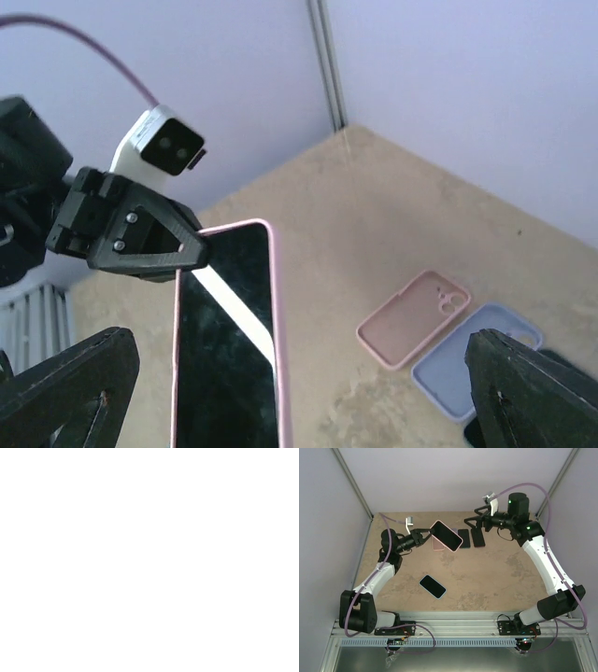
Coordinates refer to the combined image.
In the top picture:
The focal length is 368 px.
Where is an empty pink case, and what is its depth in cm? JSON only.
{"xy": [416, 318], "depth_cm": 48.9}
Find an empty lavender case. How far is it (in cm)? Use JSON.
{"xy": [448, 370], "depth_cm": 43.1}
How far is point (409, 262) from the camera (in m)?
0.55
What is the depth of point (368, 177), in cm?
71.3
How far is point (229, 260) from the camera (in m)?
0.23
